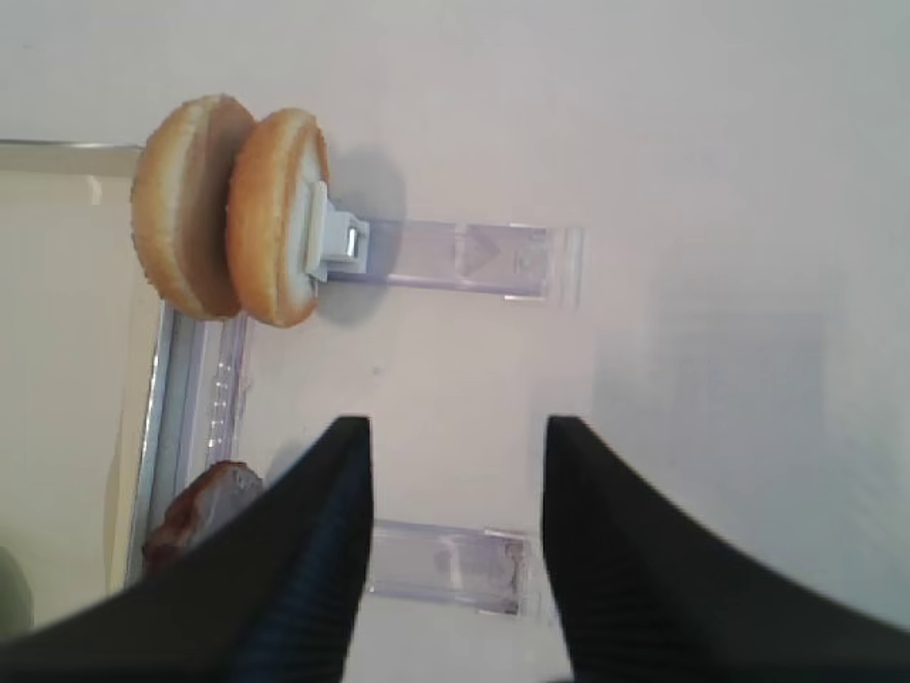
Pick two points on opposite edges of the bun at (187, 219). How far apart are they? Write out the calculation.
Real span ≈ 8.2 cm
Endpoints: (180, 309), (197, 99)
Apparent span = √((197 − 180)² + (309 − 99)²) = 211 px
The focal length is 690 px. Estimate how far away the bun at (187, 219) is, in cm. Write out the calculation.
Distance from the camera = focal length × real span ÷ apparent span = 690 × 8.2 ÷ 211 = 26.8 cm
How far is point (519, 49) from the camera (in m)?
0.352
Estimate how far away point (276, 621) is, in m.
0.063
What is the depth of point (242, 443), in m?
0.353
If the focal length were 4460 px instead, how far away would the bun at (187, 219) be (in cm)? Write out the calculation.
Distance from the camera = focal length × real span ÷ apparent span = 4460 × 8.2 ÷ 211 = 173.3 cm
